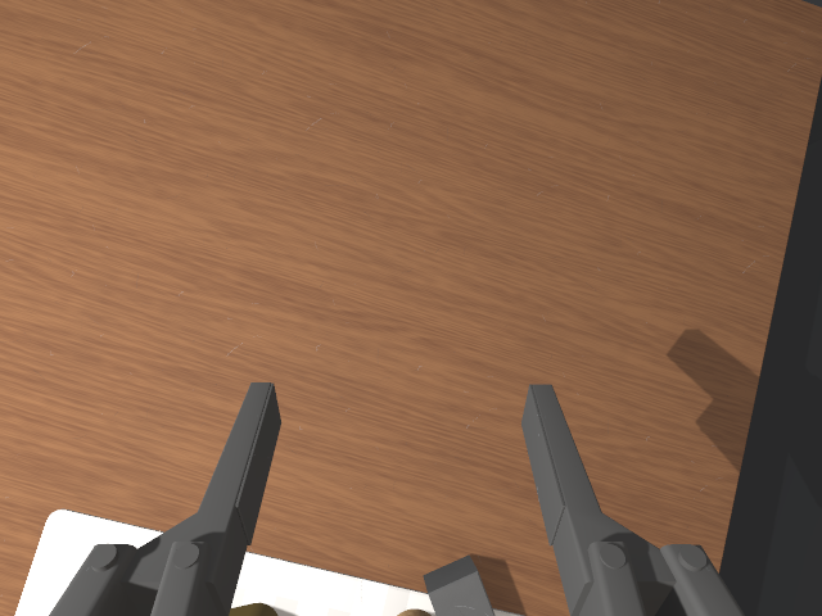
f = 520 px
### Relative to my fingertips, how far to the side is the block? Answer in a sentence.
My estimate is 3.6 centimeters to the right.

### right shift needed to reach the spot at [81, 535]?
No

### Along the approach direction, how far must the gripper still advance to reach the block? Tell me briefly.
Roughly 7.6 centimeters ahead of the tips.

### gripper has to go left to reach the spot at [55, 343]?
Yes

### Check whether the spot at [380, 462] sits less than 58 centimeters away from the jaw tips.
Yes

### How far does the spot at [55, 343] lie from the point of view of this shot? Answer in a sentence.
The spot at [55, 343] sits about 39.2 centimeters away.

